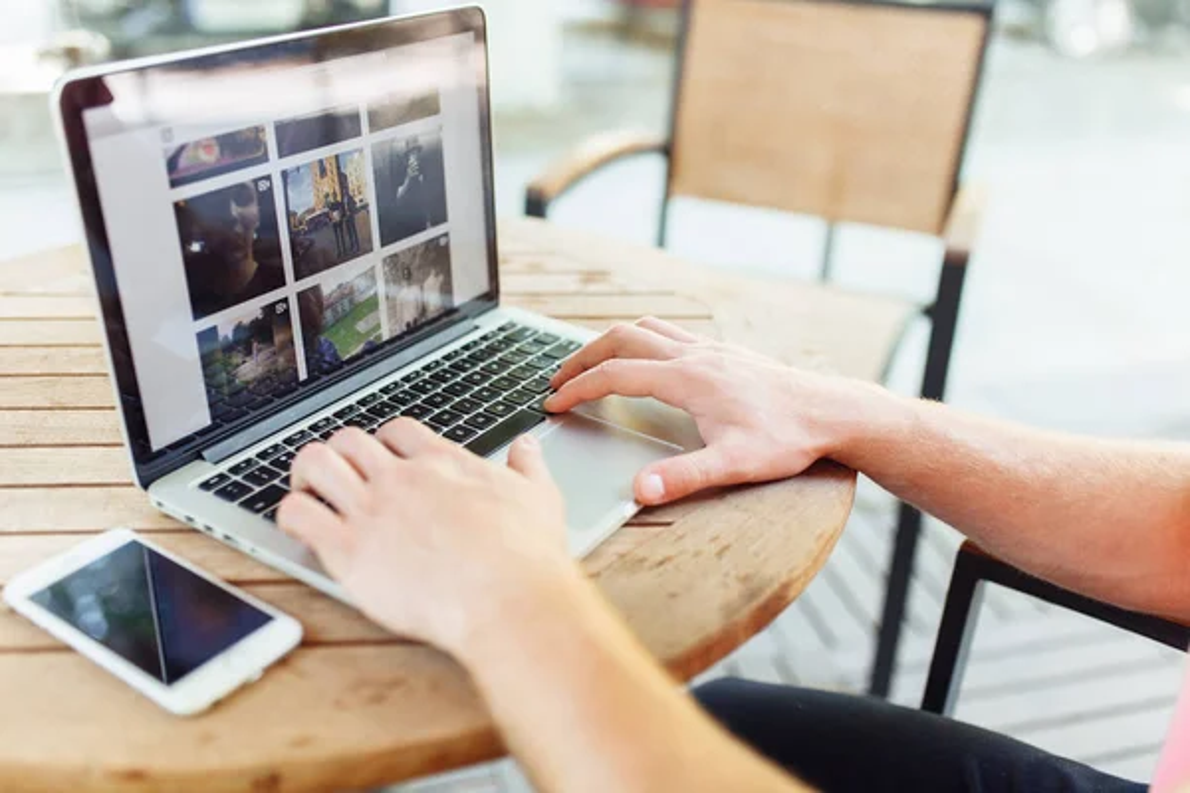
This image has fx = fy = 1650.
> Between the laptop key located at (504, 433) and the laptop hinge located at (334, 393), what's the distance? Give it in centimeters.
Somewhere around 11 centimeters.
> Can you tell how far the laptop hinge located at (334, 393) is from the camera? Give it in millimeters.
It's roughly 997 millimeters from the lens.
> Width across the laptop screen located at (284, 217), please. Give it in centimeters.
27 centimeters, roughly.
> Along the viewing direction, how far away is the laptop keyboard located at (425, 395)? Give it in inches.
I'd say 40 inches.
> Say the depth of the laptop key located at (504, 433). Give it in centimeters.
Close to 98 centimeters.
